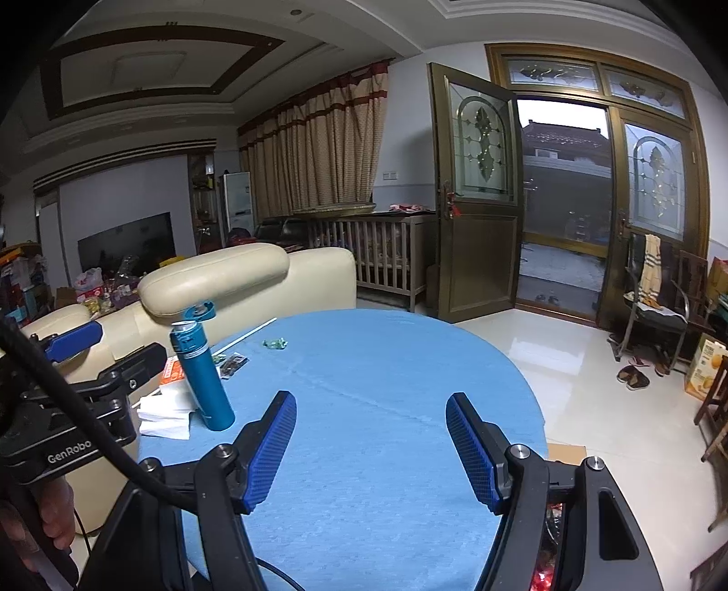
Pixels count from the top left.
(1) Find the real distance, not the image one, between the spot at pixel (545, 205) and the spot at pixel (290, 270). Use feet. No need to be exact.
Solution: 8
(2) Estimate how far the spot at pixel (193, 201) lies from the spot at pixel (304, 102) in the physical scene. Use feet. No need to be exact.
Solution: 8
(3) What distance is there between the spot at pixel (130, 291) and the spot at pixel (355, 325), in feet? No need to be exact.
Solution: 9
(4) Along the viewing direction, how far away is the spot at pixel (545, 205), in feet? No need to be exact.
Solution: 7
